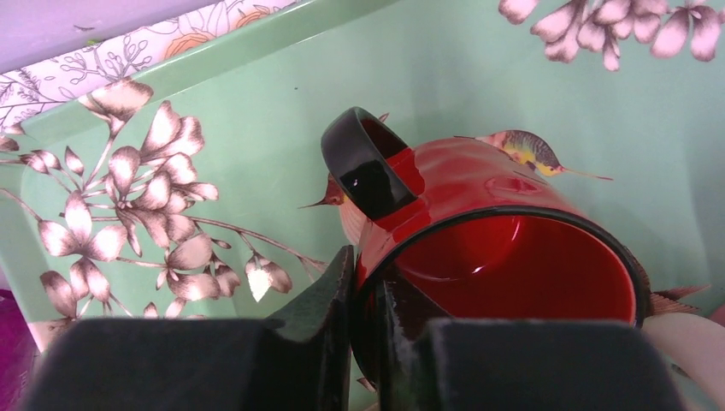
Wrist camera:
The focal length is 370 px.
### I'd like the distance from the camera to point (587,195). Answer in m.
It's 0.195 m away.

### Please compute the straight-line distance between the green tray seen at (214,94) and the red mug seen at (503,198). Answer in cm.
~17.1 cm

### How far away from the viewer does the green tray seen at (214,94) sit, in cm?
Roughly 20.5 cm.

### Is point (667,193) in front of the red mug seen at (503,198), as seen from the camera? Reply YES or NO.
NO

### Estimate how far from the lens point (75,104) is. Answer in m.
Point (75,104) sits about 0.197 m away.

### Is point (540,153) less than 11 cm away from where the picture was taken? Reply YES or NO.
NO

